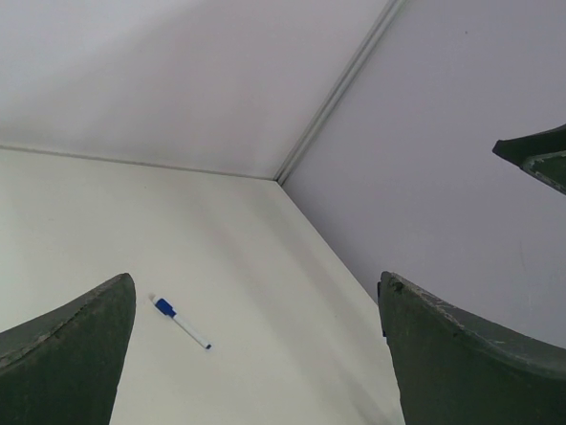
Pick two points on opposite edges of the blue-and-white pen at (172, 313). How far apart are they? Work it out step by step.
Physical span ≈ 12.4 cm
Opposite edges: (150, 294), (212, 347)
Span in pixels = sqrt((212 - 150)^2 + (347 - 294)^2) = 82 px
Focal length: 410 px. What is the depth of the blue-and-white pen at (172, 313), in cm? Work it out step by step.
Distance from the camera = focal length * physical span / span in pixels = 410 * 12.4 / 82 = 62.0 cm
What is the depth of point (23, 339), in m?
0.09
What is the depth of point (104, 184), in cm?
76.8
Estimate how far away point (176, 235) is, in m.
0.77
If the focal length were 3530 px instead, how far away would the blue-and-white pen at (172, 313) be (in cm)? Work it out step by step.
Distance from the camera = focal length * physical span / span in pixels = 3530 * 12.4 / 82 = 533.8 cm
